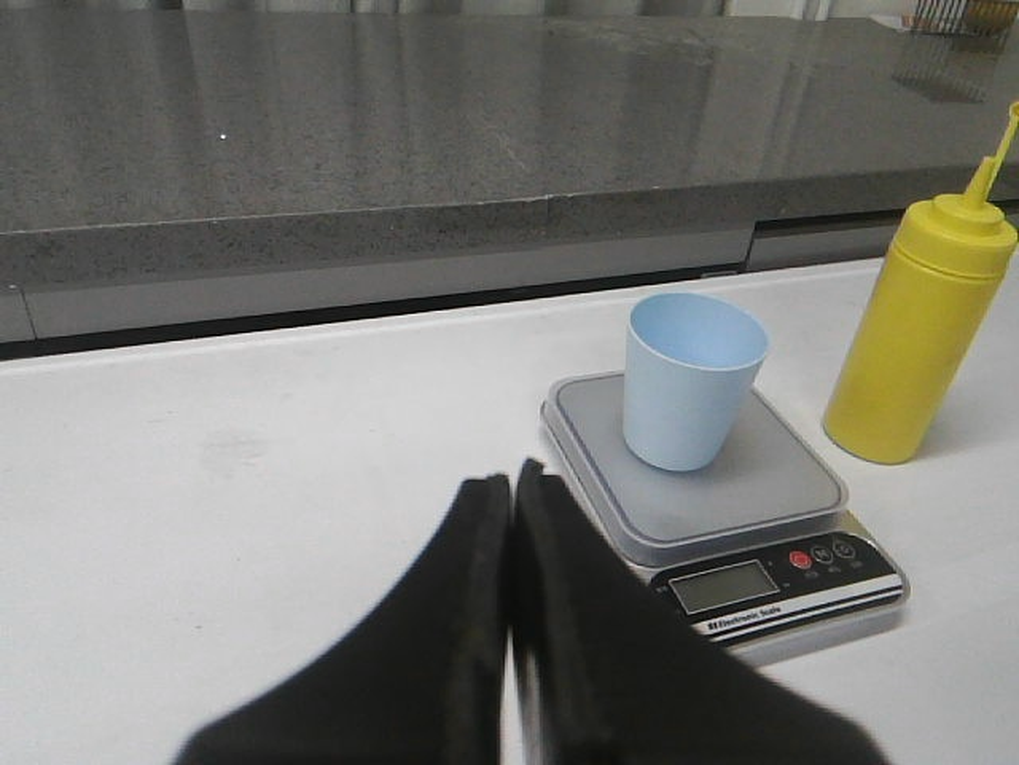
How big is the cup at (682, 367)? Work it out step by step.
Actual size: about 10.1 cm
Edge pixels: (641, 458), (714, 297)
Size in the image = sqrt((714 - 641)^2 + (458 - 297)^2) = 177 px
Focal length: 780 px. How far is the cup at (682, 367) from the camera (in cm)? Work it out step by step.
Distance = focal length * actual size / size in the image = 780 * 10.1 / 177 = 44.5 cm
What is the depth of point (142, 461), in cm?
47.2
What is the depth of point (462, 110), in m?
0.759
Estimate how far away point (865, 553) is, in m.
0.430
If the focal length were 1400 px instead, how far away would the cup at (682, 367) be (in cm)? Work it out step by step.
Distance = focal length * actual size / size in the image = 1400 * 10.1 / 177 = 79.9 cm
